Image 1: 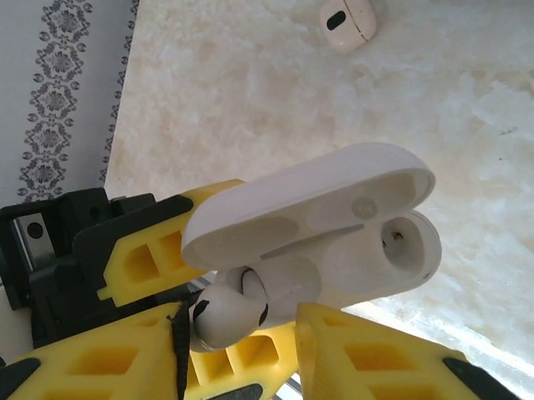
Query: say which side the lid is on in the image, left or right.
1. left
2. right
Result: 2
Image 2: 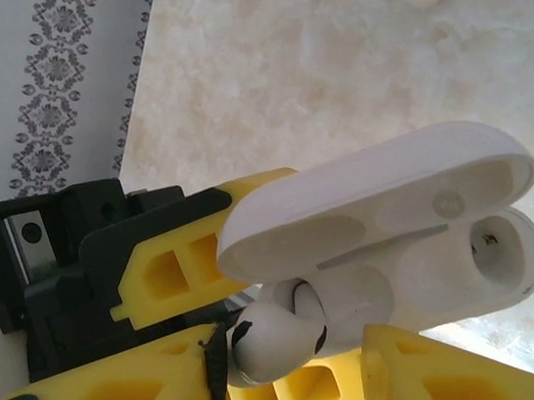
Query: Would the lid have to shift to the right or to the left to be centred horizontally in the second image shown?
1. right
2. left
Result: 2
